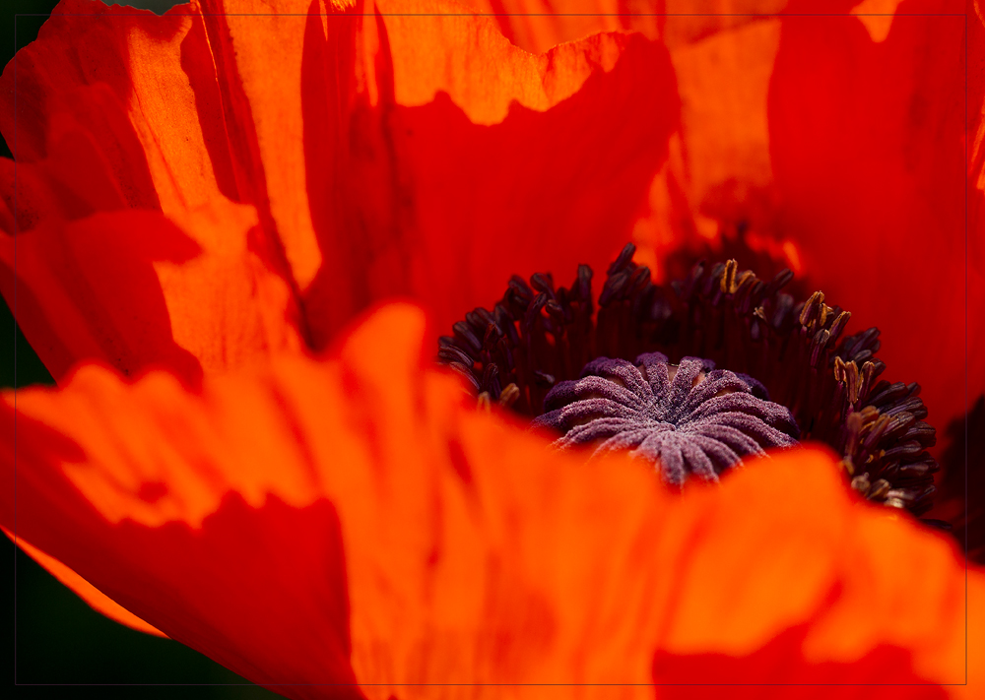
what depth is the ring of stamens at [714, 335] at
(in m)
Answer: 0.162 metres.
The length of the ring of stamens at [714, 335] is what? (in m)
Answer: 0.043 metres.
